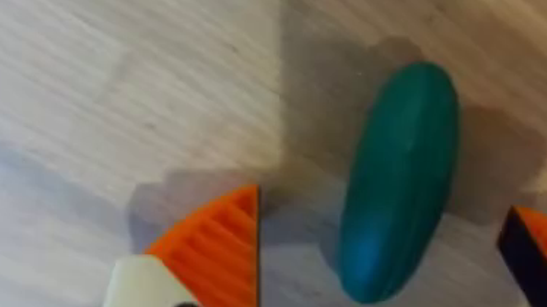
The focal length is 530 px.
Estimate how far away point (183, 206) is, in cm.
19.7
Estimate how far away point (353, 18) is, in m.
0.172
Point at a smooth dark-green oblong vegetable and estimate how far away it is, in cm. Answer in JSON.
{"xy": [407, 149], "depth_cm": 16.3}
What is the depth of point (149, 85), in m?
0.177
